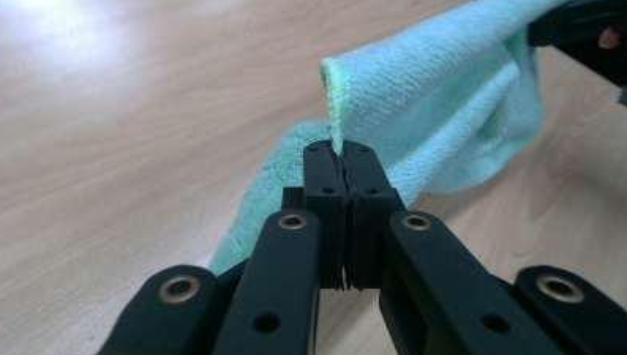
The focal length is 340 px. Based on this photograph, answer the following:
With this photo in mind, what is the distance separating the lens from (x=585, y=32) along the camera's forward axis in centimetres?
19.5

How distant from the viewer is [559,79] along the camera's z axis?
38.5 centimetres

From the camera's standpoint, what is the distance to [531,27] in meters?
0.199

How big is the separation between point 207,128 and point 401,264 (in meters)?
0.192

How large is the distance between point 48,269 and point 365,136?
0.160 m

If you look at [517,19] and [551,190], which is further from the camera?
[551,190]

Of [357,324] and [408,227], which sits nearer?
[408,227]

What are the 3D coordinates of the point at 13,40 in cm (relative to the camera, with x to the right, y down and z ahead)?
(-20.8, -9.5, 23.5)

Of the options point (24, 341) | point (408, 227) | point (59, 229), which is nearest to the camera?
point (408, 227)

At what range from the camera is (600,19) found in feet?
0.620

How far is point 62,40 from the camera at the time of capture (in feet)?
0.804

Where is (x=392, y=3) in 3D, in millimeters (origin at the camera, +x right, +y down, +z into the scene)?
(91, -201, 394)

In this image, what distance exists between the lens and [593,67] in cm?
41.3

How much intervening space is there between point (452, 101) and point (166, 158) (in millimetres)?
168

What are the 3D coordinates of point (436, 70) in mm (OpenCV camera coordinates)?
(53, -46, 148)

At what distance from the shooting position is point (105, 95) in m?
0.226

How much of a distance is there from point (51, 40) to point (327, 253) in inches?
10.80

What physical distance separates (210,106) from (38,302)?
0.148 metres

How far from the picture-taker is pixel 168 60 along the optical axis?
0.848 ft

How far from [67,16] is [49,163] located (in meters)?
0.141

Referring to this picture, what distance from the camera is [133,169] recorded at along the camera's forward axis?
0.657 ft

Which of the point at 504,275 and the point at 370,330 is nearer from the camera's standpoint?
the point at 370,330

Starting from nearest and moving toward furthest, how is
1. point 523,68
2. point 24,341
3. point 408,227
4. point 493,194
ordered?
point 408,227 < point 24,341 < point 523,68 < point 493,194
